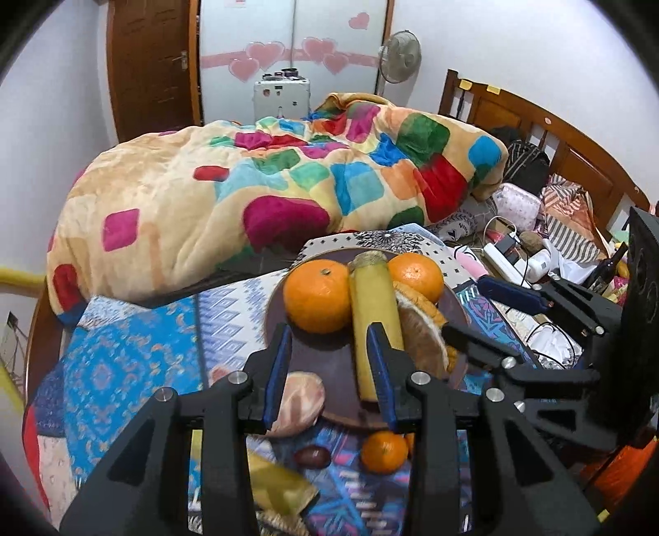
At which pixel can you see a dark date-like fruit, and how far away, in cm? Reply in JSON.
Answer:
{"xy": [312, 456], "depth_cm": 14.3}

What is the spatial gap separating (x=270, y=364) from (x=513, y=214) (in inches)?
38.28

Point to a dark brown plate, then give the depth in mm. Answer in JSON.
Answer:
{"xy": [317, 355], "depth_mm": 210}

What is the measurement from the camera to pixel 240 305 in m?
0.249

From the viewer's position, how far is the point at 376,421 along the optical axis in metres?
0.159

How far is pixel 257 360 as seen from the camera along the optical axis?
8.7cm

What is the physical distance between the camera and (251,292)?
26.2cm

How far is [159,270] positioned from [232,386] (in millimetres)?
390

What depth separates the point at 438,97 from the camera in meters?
1.329

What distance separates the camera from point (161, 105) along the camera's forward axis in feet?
5.276

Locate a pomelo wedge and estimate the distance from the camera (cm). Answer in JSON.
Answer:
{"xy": [424, 330], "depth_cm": 18.2}

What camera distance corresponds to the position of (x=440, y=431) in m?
0.051

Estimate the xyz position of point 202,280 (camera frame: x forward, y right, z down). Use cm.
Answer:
(39.6, -22.1, 2.6)

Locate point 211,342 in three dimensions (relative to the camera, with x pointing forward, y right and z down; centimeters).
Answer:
(21.7, -11.4, 7.4)

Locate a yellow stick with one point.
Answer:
[280, 487]

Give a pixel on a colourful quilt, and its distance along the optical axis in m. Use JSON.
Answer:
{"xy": [268, 186], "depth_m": 0.436}

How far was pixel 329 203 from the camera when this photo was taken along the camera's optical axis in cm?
47.8

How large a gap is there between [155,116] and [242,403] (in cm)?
270.2

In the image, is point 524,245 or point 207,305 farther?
point 524,245

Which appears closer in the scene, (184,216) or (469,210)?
(184,216)

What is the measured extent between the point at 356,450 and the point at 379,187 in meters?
0.498

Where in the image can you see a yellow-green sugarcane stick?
(375, 318)

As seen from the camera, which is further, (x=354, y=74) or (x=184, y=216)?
(x=354, y=74)
